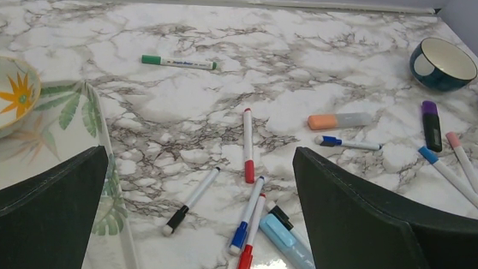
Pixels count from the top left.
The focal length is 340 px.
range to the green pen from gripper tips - 16.4 inches
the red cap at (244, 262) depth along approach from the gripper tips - 1.2 inches
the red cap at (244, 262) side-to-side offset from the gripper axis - right: 1.6 inches
